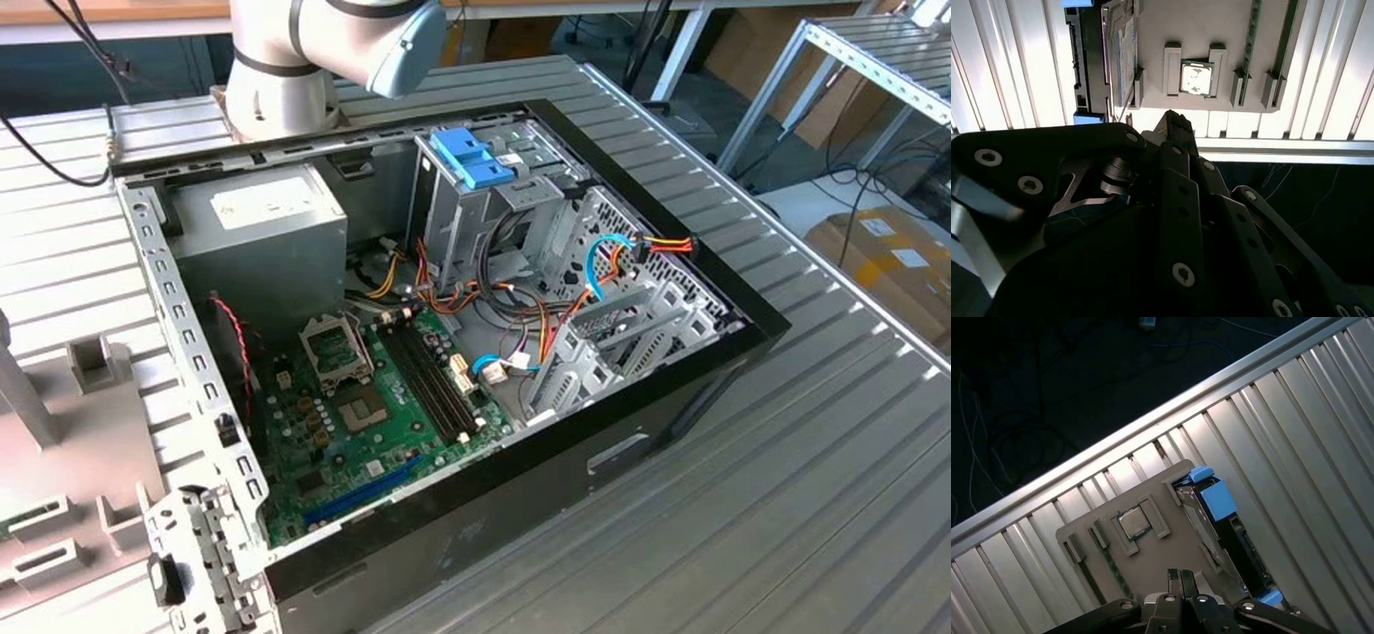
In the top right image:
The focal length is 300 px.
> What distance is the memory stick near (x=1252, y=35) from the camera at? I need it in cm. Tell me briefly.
From where the picture was taken, the memory stick near (x=1252, y=35) is about 29.0 cm away.
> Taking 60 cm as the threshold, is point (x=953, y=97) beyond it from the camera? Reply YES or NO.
NO
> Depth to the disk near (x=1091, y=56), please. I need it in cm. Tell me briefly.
The z-distance from the camera to the disk near (x=1091, y=56) is 17.9 cm.
